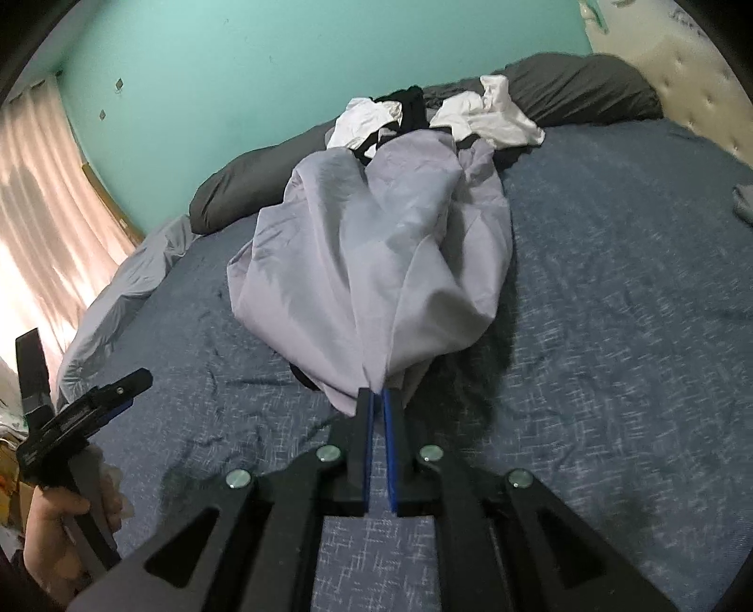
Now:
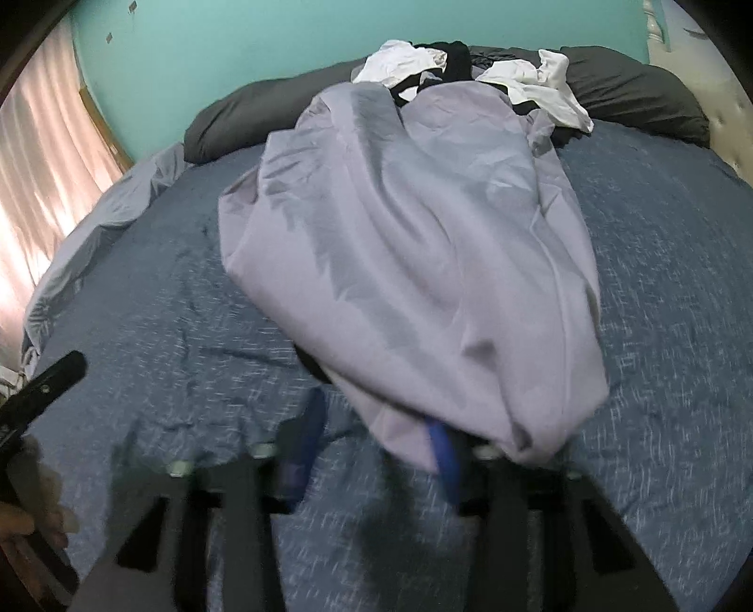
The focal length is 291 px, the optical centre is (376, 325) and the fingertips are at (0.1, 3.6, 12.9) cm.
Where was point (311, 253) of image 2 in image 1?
[279, 297]
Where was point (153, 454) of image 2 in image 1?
[191, 465]
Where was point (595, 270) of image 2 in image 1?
[500, 273]
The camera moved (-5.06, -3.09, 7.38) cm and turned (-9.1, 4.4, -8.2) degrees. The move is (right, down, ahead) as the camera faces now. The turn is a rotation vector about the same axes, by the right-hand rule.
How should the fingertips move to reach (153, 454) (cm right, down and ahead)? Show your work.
Match in image 1: (191, 465)
Lens distortion: too large to triangulate
Estimated depth ≈ 18.8 cm
Right of the camera ≈ -20.6 cm
Down from the camera ≈ 12.0 cm
Offset = (right, down, depth) − fingertips = (-20.6, 12.0, 18.8) − (0.1, 3.6, 12.9) = (-20.7, 8.4, 5.9) cm
Between the fingers? no
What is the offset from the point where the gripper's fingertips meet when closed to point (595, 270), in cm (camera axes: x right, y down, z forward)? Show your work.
Match in image 1: (500, 273)
Lens distortion: too large to triangulate
Estimated depth ≈ 15.1 cm
Right of the camera ≈ 14.6 cm
Down from the camera ≈ -3.7 cm
Offset = (right, down, depth) − fingertips = (14.6, -3.7, 15.1) − (0.1, 3.6, 12.9) = (14.5, -7.3, 2.2) cm
Between the fingers? no
